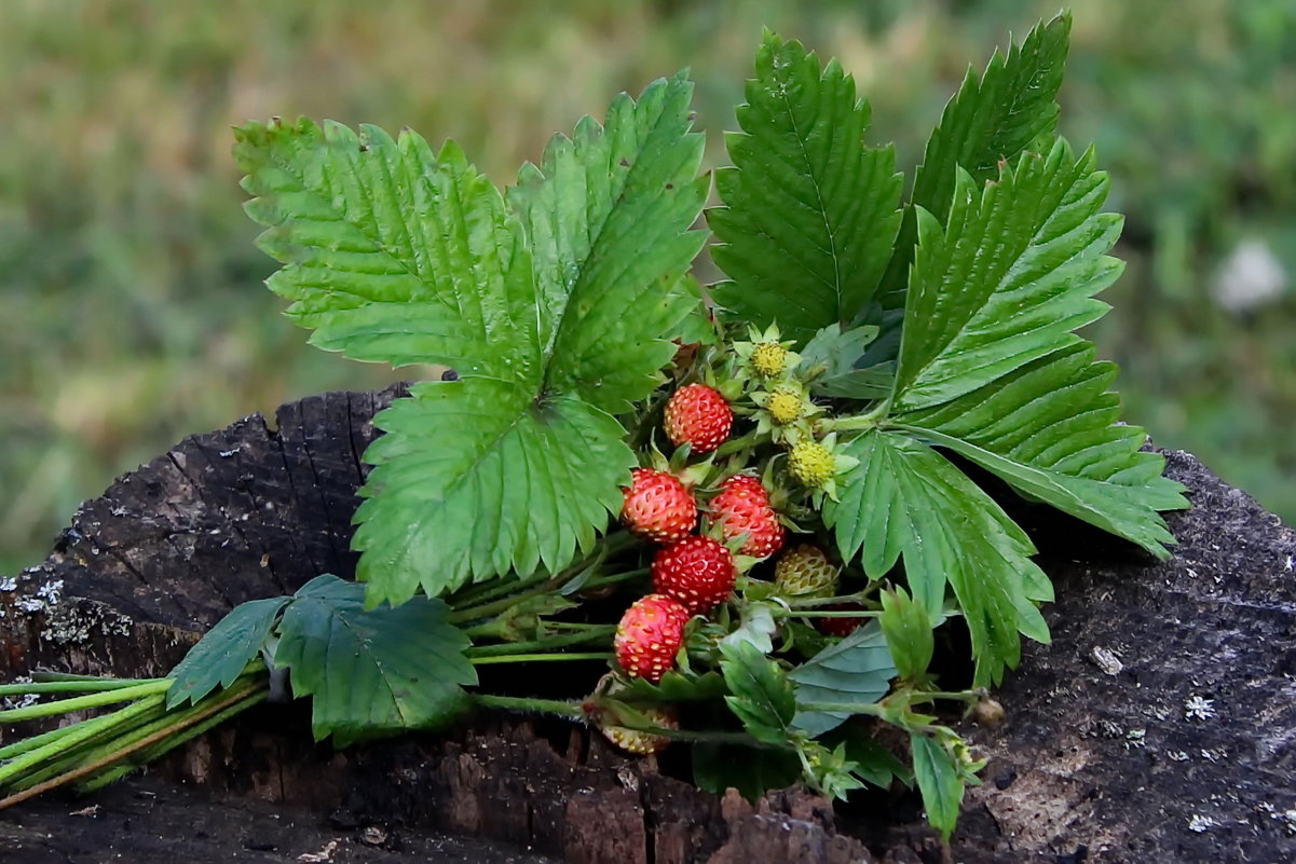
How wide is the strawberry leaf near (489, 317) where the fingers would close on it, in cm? 7.0 cm
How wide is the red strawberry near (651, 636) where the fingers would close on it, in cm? 1.0 cm
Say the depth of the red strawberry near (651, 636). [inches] 13.4 in
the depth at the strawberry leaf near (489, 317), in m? 0.354 m
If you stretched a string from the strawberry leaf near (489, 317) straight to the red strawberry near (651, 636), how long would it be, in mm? 60 mm
